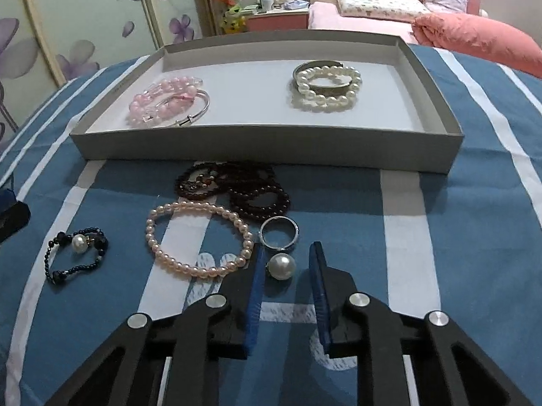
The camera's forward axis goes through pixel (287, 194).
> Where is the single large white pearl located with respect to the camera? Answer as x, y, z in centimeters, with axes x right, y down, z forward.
(-0.3, 3.8, 11.8)
